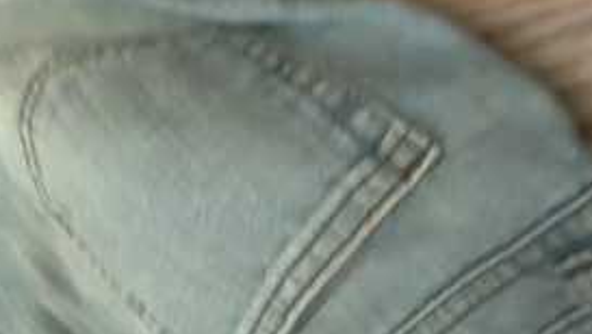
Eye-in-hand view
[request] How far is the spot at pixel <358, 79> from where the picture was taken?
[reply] About 22.6cm
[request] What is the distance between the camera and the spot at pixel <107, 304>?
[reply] About 28.0cm
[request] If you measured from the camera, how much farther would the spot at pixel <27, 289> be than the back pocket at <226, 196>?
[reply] About 5.8cm
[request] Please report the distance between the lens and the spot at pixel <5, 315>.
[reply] About 31.1cm
